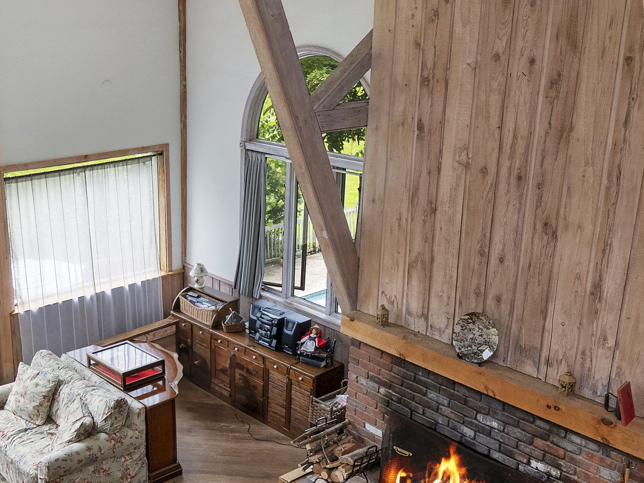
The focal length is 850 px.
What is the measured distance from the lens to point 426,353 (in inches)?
195

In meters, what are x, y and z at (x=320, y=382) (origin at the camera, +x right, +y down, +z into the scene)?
(-0.03, 1.09, 6.53)

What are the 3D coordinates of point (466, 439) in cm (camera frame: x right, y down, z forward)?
(81, 115, 500)

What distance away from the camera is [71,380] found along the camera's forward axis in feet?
19.5

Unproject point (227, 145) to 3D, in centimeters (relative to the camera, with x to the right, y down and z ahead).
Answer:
(-86, -84, 751)

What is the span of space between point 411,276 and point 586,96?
1.48 meters

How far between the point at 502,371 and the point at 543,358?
240 millimetres

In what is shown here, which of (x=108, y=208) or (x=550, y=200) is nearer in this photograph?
(x=550, y=200)

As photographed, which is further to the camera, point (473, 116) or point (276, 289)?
point (276, 289)

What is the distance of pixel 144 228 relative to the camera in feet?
26.1

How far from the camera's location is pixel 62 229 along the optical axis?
732 centimetres

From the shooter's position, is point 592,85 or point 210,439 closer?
point 592,85

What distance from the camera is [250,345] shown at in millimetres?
7059

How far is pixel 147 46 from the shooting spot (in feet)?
24.6

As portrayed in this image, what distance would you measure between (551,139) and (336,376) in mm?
2956

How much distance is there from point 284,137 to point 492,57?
1109mm

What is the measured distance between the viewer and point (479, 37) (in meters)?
4.47

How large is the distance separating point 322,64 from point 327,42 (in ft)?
0.80

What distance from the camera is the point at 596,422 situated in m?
4.31

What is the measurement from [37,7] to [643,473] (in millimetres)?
5463

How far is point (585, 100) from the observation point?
13.7ft
